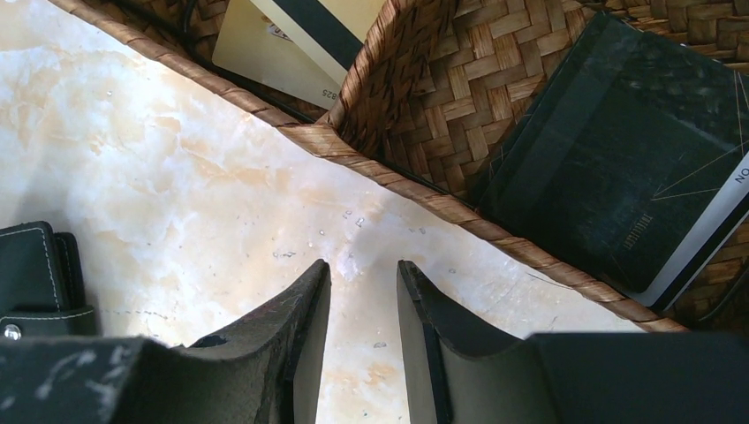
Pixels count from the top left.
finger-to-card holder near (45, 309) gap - 16.8 centimetres
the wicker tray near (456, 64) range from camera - 16.0 centimetres
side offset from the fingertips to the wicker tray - Right: 3.8 centimetres
